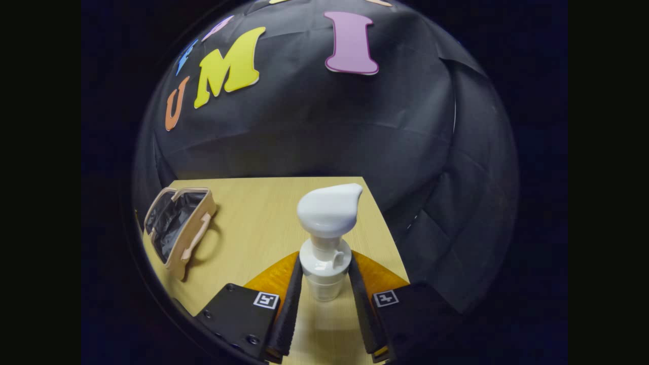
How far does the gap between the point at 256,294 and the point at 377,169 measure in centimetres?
64.1

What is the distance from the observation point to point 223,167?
2.039 feet

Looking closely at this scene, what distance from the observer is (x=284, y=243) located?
0.329 m

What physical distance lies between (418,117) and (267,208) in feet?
2.090

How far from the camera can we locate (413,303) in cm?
5.7

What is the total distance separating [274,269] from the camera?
111 millimetres

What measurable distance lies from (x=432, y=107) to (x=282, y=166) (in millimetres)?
664

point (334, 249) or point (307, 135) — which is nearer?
point (334, 249)

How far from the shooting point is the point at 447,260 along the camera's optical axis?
57.6cm

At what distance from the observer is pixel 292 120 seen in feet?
1.642

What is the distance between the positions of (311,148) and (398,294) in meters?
0.569

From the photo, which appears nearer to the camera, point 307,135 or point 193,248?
point 193,248

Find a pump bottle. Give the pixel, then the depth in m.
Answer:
[327, 238], 0.095 m

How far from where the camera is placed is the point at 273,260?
0.955 feet

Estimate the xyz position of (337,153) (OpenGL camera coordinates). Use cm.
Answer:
(6.5, 18.2, -58.3)

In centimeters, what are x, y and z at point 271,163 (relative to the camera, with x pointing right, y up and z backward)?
(-18.8, 15.0, -61.2)

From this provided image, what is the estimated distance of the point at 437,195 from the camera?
66.1 cm
